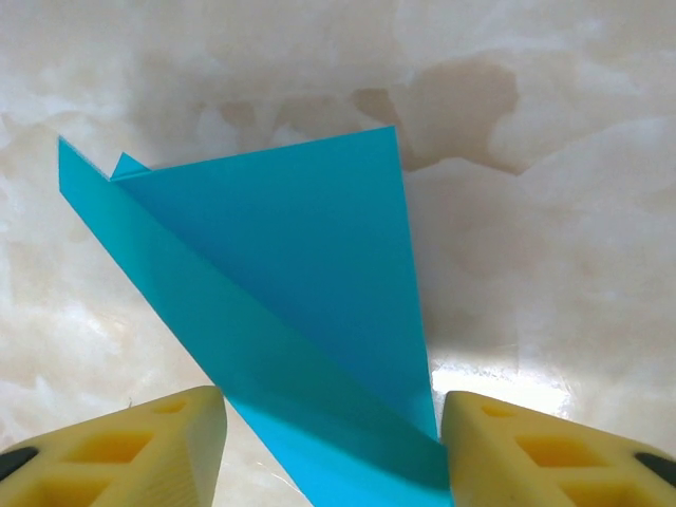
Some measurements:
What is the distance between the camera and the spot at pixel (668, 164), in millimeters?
Approx. 97 mm.
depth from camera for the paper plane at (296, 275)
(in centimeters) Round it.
Approx. 10 cm.
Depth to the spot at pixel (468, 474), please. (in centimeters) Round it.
Approx. 8 cm.
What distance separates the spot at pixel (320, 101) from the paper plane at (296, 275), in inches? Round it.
Approx. 2 in.
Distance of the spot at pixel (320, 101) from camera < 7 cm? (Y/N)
N.
